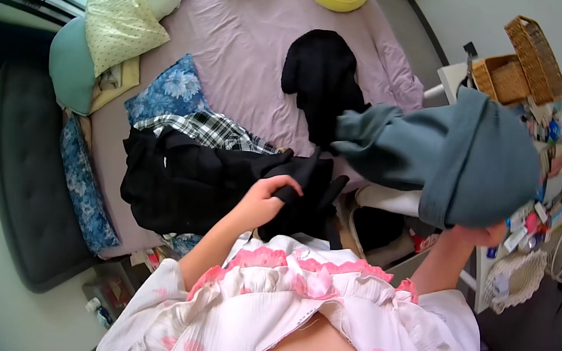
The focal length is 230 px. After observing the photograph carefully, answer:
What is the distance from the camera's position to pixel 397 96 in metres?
0.81

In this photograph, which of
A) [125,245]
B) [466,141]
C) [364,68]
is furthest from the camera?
[125,245]

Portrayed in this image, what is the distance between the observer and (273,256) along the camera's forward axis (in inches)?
10.43

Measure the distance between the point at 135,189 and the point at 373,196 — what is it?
2.992 feet

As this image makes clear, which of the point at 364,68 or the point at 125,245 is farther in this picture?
the point at 125,245

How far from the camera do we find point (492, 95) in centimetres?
44.7

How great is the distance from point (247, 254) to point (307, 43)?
0.81 metres

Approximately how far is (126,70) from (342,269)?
1.19 meters

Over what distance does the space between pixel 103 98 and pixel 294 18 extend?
1017 millimetres

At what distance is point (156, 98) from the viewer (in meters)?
0.82

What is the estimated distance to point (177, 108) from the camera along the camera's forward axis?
0.81 m

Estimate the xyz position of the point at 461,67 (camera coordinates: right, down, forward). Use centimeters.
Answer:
(56.0, -33.2, 50.1)

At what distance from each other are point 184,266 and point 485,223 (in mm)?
427

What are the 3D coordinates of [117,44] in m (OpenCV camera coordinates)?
(-0.713, -0.545, 0.690)

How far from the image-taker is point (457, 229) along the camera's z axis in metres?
0.24

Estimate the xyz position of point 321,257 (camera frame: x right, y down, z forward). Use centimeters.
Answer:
(5.8, 11.9, 32.0)

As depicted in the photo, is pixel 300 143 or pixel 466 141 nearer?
pixel 466 141

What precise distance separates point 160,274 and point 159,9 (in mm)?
1152

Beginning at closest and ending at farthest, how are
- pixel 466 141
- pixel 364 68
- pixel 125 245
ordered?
pixel 466 141, pixel 364 68, pixel 125 245

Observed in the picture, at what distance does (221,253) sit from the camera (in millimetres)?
349

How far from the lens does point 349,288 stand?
249 millimetres

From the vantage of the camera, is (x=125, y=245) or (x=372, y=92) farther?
(x=125, y=245)

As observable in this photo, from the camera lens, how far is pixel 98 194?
970 millimetres
